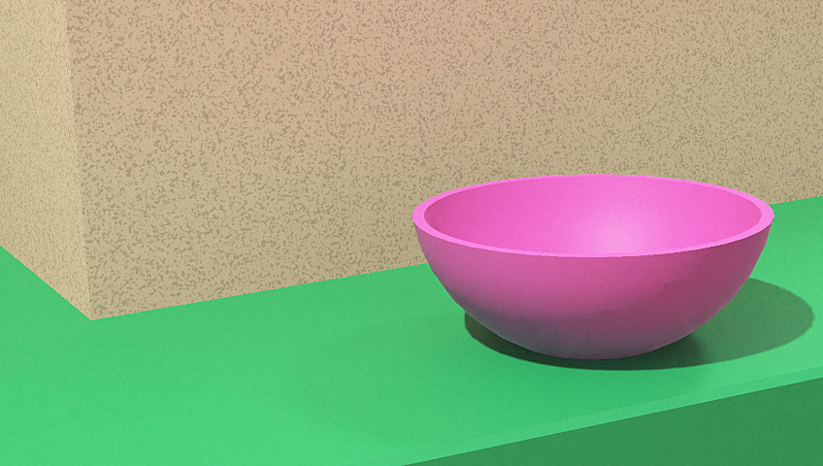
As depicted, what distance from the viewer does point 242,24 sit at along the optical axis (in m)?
0.439

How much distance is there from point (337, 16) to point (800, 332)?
6.27 inches

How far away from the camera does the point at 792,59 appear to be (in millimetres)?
539

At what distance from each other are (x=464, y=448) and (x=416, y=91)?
16.0cm

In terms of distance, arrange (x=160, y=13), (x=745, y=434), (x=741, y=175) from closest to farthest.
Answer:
1. (x=745, y=434)
2. (x=160, y=13)
3. (x=741, y=175)

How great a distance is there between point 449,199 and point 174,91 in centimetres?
8.3

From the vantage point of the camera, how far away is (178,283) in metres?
0.445

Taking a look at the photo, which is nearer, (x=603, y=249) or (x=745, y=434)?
(x=745, y=434)

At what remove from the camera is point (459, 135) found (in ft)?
1.577

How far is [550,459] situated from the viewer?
347 mm

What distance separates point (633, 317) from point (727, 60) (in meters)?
0.185

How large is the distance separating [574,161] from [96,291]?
16.2cm

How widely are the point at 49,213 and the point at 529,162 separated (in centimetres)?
15.0

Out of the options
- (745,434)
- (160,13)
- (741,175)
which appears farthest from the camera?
(741,175)

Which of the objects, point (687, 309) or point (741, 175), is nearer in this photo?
point (687, 309)

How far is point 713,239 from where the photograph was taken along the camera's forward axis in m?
0.420

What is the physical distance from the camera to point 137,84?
428 millimetres

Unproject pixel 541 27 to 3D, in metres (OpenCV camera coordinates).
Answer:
(0.041, -0.064, 0.487)

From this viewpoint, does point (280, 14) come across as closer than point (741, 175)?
Yes

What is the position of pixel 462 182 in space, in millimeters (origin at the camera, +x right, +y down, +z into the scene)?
(16, -16, 484)

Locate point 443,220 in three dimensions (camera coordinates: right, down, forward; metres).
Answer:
(0.009, -0.003, 0.419)

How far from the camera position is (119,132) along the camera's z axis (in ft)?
1.405

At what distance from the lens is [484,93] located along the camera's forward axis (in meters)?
0.482
